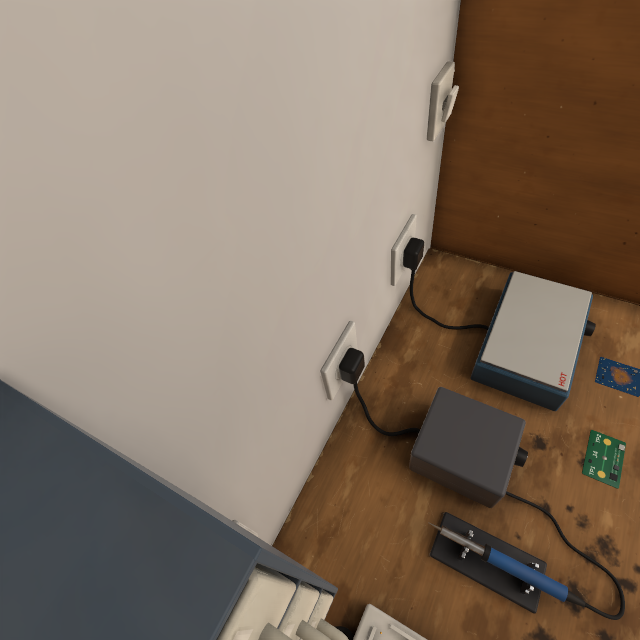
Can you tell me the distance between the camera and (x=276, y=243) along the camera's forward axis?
0.325 metres

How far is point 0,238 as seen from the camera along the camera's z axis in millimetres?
153

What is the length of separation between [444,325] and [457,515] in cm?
30.6

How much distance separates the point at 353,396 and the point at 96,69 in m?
0.583

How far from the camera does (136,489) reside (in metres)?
0.130

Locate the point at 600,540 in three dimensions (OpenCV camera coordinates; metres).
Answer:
(0.355, 0.279, 0.529)

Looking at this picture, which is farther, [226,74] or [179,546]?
[226,74]

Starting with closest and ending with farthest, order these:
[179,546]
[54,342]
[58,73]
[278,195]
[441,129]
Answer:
[179,546], [58,73], [54,342], [278,195], [441,129]

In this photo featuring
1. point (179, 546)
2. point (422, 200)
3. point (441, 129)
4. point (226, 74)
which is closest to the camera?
point (179, 546)

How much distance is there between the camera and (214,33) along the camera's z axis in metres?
0.207

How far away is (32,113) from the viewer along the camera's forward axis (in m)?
0.149

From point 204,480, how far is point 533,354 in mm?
498

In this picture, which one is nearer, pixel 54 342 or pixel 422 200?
pixel 54 342

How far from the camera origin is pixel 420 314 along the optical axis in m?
0.758

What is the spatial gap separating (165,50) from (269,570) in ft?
0.728

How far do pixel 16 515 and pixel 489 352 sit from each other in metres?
0.608

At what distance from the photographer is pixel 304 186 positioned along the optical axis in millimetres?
334

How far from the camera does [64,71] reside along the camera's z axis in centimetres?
15.3

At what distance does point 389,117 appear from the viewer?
442 millimetres

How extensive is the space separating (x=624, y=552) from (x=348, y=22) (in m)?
0.656

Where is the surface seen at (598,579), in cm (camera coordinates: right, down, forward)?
(33.8, 31.5, 50.7)

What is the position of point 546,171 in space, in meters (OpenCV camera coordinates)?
(0.334, -0.219, 0.616)

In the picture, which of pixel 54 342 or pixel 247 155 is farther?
pixel 247 155
